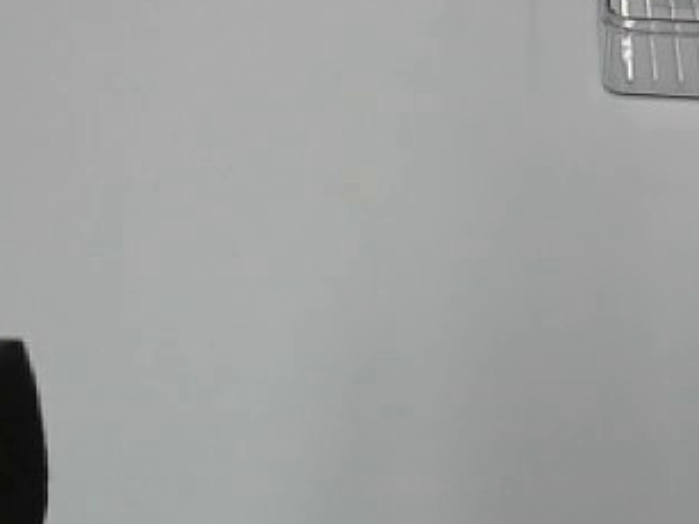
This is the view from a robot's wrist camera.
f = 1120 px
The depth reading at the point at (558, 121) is 458 millimeters.
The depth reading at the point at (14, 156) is 458 millimeters.
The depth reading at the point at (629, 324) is 404 millimeters.
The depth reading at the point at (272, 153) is 454 millimeters.
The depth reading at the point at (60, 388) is 402 millimeters.
